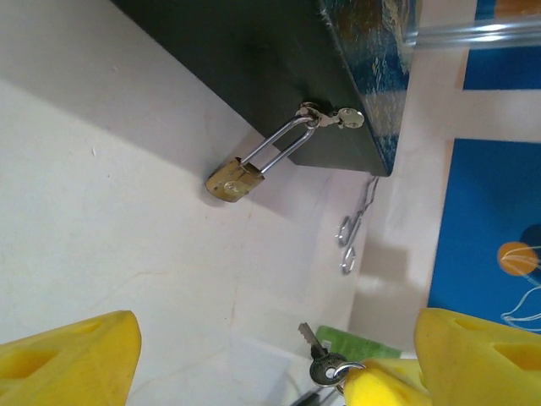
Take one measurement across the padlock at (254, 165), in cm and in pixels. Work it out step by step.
Actual size ~ 7.4 cm
Edge pixels: (213, 194), (320, 122)
Size in the image = sqrt((320 - 213)**2 + (194 - 122)**2) = 129 px
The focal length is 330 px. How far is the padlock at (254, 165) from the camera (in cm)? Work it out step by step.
Depth = focal length * actual size / size in the image = 330 * 7.4 / 129 = 18.9 cm
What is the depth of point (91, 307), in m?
0.145
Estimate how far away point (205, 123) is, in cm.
19.4
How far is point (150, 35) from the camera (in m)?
0.151
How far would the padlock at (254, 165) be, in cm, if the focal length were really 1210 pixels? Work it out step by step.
Depth = focal length * actual size / size in the image = 1210 * 7.4 / 129 = 69.4 cm
